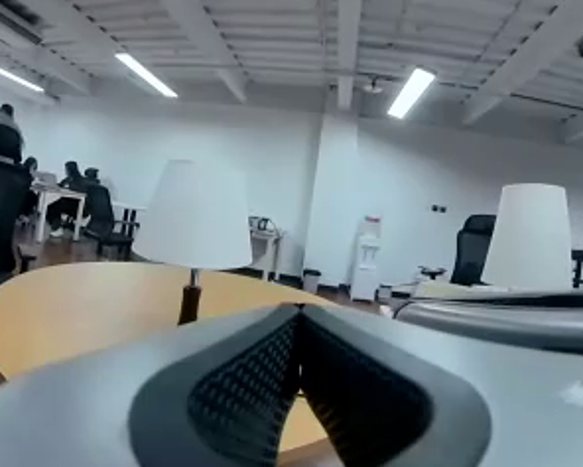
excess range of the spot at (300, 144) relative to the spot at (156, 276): 3.28m.
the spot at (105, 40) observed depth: 3.11m.
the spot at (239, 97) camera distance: 4.18m.
